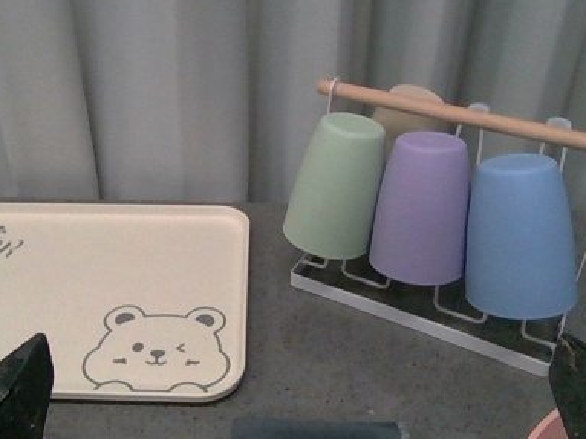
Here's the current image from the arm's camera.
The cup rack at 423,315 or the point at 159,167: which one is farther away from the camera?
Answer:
point at 159,167
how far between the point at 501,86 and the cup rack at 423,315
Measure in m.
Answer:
0.291
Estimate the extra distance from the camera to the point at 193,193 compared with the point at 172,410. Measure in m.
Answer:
0.257
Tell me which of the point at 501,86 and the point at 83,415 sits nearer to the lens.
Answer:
point at 83,415
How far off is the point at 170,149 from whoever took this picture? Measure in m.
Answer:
0.672
